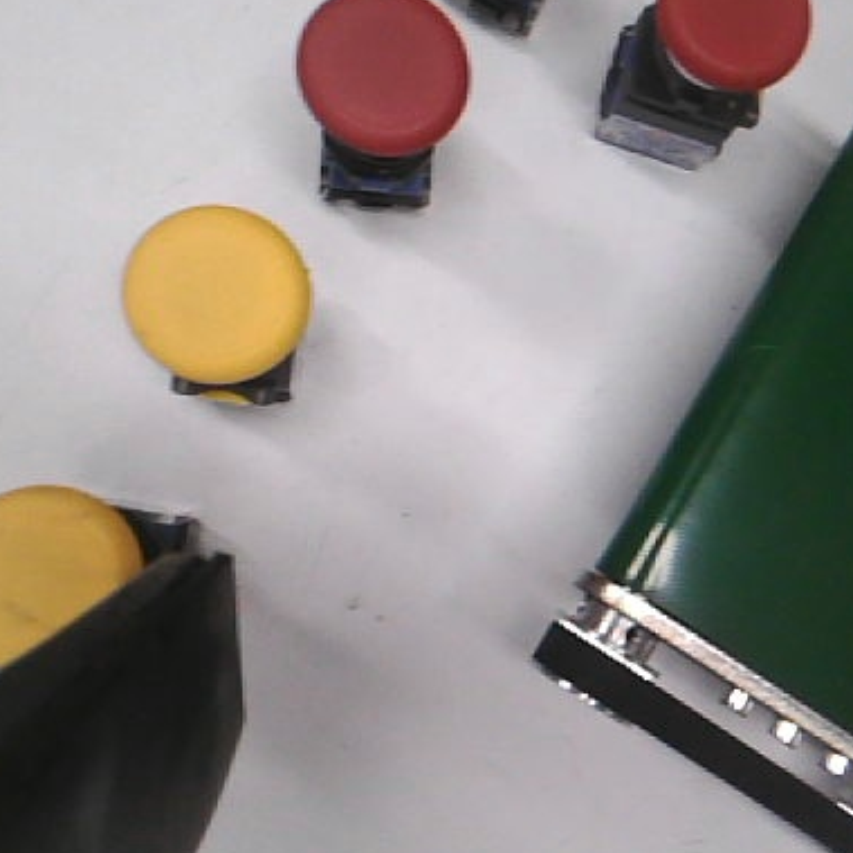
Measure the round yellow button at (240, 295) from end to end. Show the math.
Actual size ≈ 3.8 cm
Edge pixels: (124, 295), (310, 295)
Apparent size = 310 − 124 = 186 px
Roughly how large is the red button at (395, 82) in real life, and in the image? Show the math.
Actual size ≈ 3.8 cm
Edge pixels: (320, 7), (445, 132)
Apparent size = √((445 − 320)² + (132 − 7)²) = 177 px
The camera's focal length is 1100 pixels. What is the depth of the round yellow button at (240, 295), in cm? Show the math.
Distance = focal length × actual size / apparent size = 1100 × 3.8 / 186 = 22.5 cm
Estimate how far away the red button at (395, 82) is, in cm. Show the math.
Distance = focal length × actual size / apparent size = 1100 × 3.8 / 177 = 23.6 cm
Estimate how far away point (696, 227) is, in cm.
33.2
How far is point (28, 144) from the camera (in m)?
0.30
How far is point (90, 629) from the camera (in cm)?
9.2
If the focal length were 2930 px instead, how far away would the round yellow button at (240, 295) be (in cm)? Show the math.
Distance = focal length × actual size / apparent size = 2930 × 3.8 / 186 = 59.9 cm
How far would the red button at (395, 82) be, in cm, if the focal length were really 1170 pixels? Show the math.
Distance = focal length × actual size / apparent size = 1170 × 3.8 / 177 = 25.1 cm
